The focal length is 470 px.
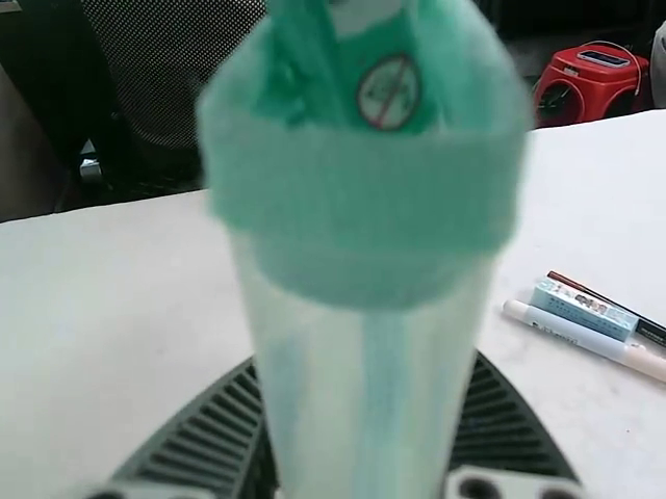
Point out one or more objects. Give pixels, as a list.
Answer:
- translucent green pouch (359, 208)

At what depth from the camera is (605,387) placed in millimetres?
246

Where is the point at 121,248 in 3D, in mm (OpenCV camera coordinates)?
(-163, 1, 363)

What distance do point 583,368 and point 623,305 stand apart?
54 mm

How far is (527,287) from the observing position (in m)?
0.30

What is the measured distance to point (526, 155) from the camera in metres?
0.39

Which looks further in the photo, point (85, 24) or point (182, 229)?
point (85, 24)

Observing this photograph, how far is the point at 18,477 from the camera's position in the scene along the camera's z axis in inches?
9.29

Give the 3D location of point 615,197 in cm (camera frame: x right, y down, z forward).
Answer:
(21.2, -3.8, 35.4)

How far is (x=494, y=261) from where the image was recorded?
308 millimetres

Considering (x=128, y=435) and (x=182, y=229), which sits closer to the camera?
(x=128, y=435)

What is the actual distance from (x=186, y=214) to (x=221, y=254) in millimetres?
63

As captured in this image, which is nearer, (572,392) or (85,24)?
(572,392)

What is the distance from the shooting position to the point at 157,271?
0.34 meters

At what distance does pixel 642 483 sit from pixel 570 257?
14.5 cm

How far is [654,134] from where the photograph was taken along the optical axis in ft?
1.34

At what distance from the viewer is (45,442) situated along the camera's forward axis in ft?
0.82

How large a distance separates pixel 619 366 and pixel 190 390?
9.26 inches
